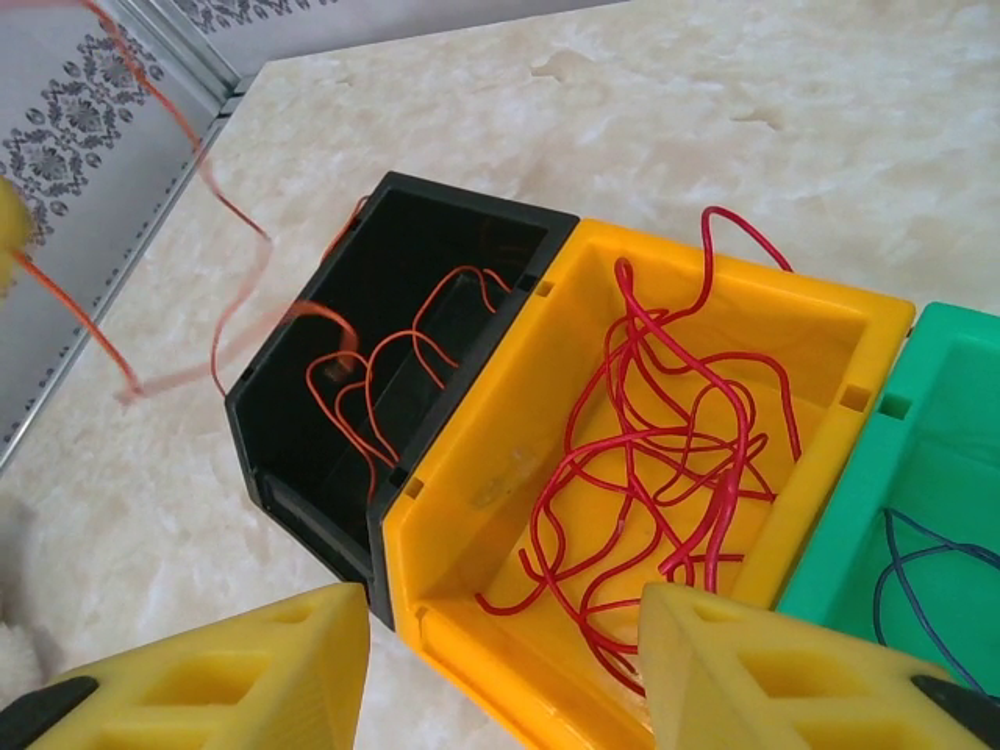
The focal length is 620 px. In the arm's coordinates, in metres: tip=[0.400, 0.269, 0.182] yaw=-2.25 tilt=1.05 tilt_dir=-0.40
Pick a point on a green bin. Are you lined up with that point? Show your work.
Green bin: pixel (953, 336)
Where the gripper would land if it went straight down: (702, 688)
Error right in the image ≈ 0.095 m
Error up in the image ≈ 0.078 m
Image right, in the arm's axes = (cos(yaw), sin(yaw)) = (cos(-2.25), sin(-2.25)) = (-0.628, -0.778)
Image up, in the arm's axes = (-sin(yaw), cos(yaw)) = (0.778, -0.628)
Move = error right × image right + error up × image up = 0.095 × (-0.628, -0.778) + 0.078 × (0.778, -0.628) = (0.001, -0.123) m
New position = tip + move = (0.400, 0.269) + (0.001, -0.123) = (0.401, 0.146) m
Distance to move = √(0.001² + (-0.123)²) = 0.123 m
Lined up (within 0.02 m)? 0.123 ≥ 0.02, so no
